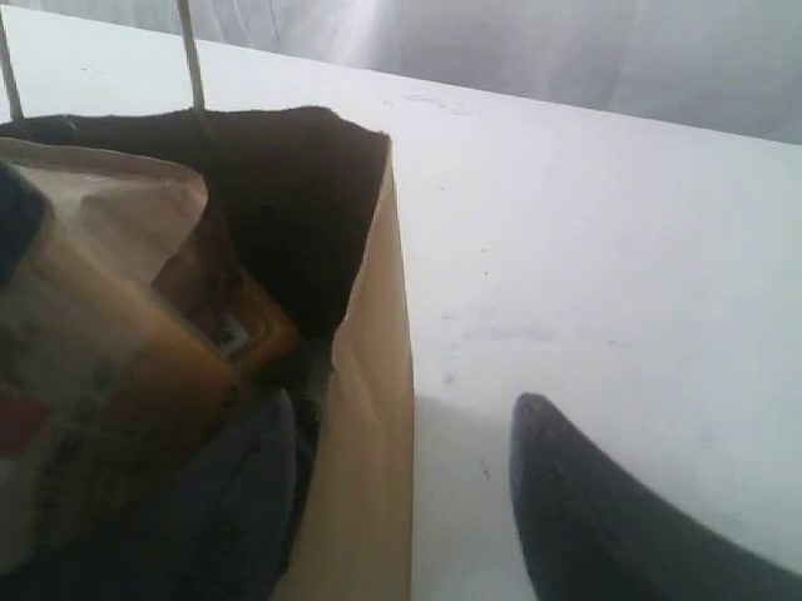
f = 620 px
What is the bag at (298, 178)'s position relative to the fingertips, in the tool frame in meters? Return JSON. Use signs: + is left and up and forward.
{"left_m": 0.039, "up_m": 0.020, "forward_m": 0.152}

